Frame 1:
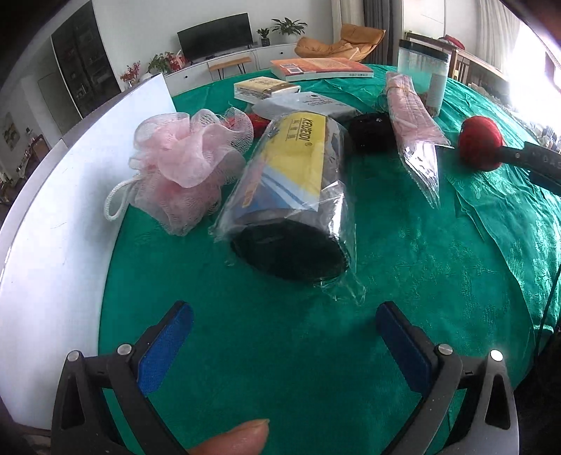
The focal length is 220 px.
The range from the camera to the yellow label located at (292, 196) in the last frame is 91 mm.
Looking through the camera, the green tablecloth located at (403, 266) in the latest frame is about 123 mm away.
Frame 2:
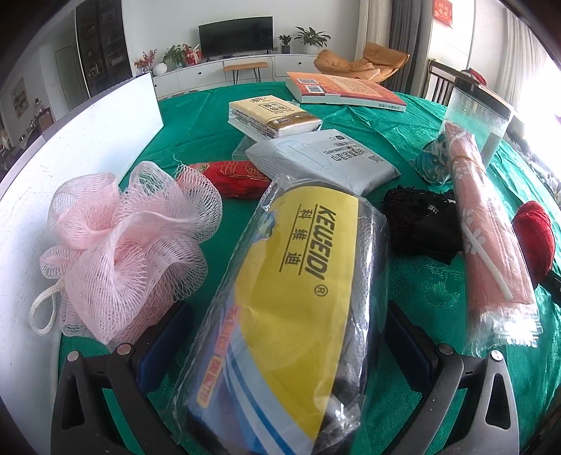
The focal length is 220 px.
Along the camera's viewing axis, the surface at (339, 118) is 257 mm out.
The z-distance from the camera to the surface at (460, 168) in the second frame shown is 90 mm.
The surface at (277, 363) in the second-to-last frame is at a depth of 101 mm.
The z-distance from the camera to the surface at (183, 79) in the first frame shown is 1859 mm.
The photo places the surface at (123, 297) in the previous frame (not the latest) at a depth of 131 mm.
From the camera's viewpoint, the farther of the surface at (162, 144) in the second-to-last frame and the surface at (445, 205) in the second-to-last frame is the surface at (445, 205) in the second-to-last frame.
